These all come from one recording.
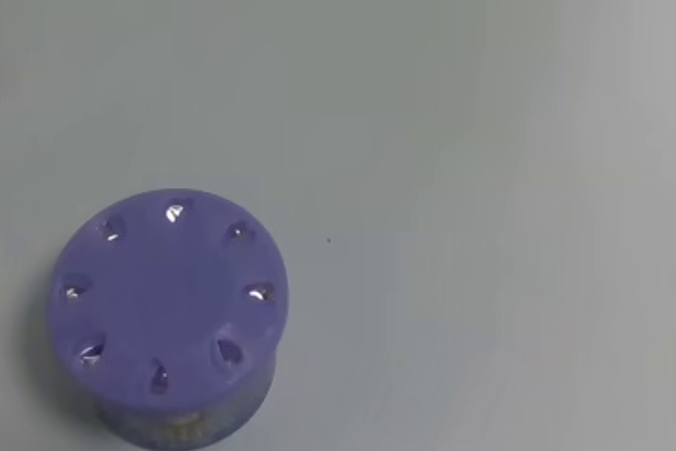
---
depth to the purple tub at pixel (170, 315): 347 millimetres
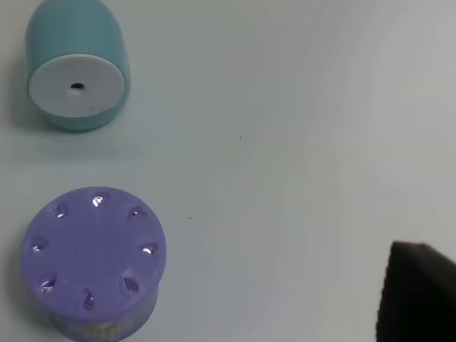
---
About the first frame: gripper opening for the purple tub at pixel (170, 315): 74 millimetres
